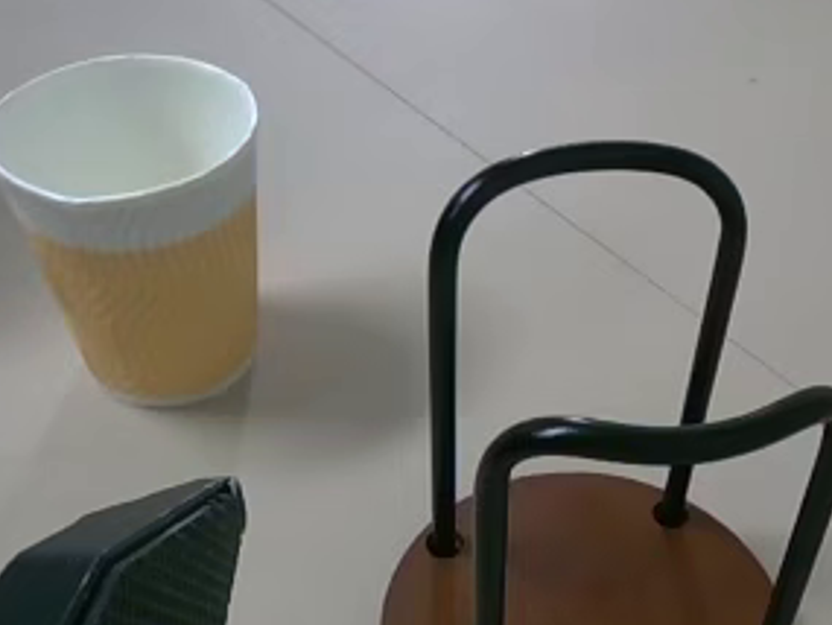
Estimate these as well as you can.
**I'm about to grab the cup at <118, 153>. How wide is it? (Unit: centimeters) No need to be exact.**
6 cm.

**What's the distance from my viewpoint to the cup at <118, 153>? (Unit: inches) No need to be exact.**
13 in.

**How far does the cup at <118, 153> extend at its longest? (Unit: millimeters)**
99 mm.

